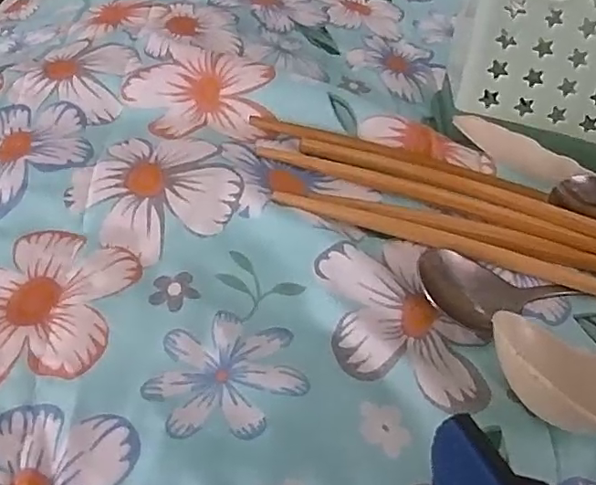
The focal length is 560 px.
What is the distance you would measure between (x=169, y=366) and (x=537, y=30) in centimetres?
20.7

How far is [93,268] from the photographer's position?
0.190 m

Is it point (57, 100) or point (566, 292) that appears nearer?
point (566, 292)

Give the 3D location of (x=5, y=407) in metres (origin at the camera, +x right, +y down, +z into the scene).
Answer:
(-0.089, 0.051, 0.151)

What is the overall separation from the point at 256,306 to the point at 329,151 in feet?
0.282

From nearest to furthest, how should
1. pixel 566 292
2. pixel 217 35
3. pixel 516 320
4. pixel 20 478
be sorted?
pixel 20 478, pixel 516 320, pixel 566 292, pixel 217 35

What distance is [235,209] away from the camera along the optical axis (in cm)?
21.4

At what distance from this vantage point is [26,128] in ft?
0.762

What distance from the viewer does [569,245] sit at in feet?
0.705

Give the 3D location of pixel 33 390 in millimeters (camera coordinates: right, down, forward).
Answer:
(-81, 46, 156)

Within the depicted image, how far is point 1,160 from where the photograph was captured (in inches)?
8.48

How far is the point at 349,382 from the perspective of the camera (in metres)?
0.171

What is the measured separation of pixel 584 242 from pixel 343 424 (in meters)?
0.130

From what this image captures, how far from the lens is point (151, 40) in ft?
0.883

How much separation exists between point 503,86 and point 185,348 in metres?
0.186

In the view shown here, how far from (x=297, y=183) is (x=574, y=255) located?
11.9 centimetres

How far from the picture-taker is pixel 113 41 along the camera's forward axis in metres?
0.273

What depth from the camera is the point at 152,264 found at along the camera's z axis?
19.4 centimetres

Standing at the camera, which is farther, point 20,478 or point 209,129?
point 209,129

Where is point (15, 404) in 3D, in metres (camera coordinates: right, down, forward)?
(-0.086, 0.050, 0.152)

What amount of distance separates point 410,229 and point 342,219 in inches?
1.04

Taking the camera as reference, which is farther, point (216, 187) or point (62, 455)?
point (216, 187)

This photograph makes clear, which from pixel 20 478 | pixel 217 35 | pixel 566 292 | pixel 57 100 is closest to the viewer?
pixel 20 478
